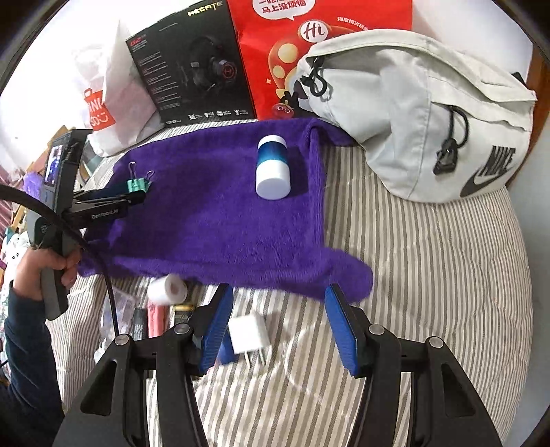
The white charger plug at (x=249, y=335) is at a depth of 14.8 cm.
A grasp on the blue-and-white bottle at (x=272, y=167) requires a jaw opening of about 3.4 cm.
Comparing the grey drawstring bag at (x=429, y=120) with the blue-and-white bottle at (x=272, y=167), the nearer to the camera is the grey drawstring bag.
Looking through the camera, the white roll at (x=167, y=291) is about 16.6 cm away.
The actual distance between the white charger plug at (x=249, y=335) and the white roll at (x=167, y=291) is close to 8.3 cm.
